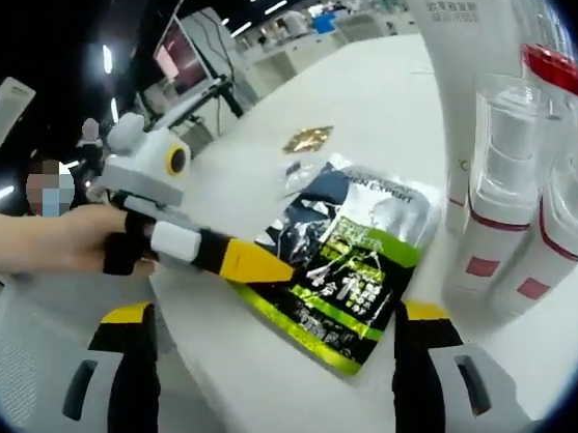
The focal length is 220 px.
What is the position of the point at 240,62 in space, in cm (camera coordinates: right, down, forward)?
(-73.9, -246.5, 282.8)

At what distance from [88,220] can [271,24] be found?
491.4cm

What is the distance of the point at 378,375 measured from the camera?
0.324ft

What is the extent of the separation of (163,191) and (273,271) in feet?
0.39

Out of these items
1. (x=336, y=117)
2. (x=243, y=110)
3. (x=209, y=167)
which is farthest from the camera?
(x=243, y=110)

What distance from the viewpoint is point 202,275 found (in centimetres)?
22.6

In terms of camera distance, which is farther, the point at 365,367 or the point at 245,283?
the point at 245,283

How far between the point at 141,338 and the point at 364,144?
27.4 centimetres

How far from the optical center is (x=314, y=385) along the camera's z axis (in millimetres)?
110

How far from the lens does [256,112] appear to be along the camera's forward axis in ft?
1.82

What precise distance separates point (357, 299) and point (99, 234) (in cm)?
21.1

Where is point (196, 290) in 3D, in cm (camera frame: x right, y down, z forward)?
(-9.9, 8.1, 21.4)

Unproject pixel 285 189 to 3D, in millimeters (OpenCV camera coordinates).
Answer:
(-4, -32, 259)

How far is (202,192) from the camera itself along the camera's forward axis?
36.6 centimetres

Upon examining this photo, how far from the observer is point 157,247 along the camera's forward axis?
12.8cm

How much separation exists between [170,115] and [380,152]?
2.006 feet

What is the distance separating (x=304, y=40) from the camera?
2063 mm

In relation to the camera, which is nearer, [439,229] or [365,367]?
[365,367]

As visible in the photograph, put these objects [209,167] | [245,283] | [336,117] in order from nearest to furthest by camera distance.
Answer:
1. [245,283]
2. [336,117]
3. [209,167]

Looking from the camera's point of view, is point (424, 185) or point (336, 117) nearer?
point (424, 185)

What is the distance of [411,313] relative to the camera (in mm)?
85

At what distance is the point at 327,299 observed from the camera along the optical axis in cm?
14.6

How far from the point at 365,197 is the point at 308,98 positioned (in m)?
0.35
